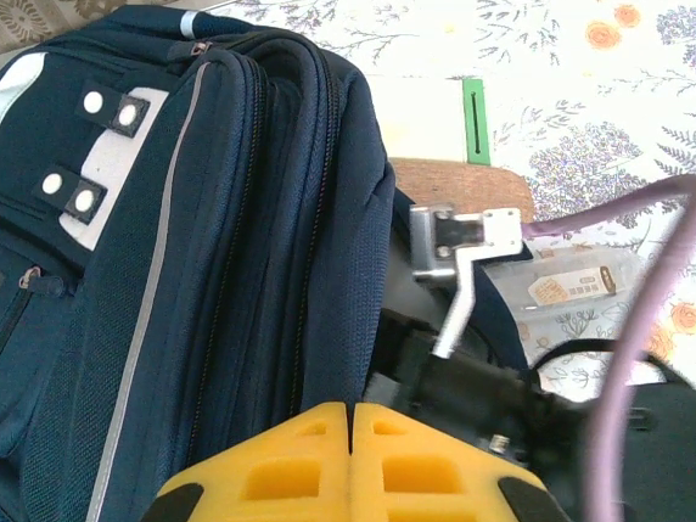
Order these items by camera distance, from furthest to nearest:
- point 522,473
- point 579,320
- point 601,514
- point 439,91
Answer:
point 439,91
point 579,320
point 601,514
point 522,473

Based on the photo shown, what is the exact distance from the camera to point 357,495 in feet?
0.204

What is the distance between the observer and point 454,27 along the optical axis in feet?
1.520

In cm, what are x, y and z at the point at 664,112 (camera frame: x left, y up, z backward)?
(-30.3, 14.2, -45.0)

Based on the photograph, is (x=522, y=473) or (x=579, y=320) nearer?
(x=522, y=473)

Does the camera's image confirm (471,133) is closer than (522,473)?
No

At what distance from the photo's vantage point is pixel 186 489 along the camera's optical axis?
2.48 inches

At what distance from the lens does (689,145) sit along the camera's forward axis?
442 millimetres

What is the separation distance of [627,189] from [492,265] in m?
0.150

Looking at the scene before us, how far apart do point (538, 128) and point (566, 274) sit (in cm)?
13.9

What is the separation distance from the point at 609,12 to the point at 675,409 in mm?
483

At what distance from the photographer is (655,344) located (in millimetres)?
388

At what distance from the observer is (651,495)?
0.133 meters

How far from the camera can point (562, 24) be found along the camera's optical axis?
472mm

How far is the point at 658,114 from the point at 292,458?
51.4 centimetres

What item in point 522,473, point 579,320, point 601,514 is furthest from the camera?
point 579,320

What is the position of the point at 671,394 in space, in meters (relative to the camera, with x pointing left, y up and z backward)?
(-0.096, -0.040, -0.142)

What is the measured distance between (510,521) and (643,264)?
42.2cm

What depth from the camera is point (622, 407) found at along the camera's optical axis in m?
0.143

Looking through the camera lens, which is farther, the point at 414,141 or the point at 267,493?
the point at 414,141

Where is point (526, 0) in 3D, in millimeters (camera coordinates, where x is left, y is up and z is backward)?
(-182, 266, -478)

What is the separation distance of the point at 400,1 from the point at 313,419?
0.483 meters

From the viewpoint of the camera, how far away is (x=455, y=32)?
0.462 m
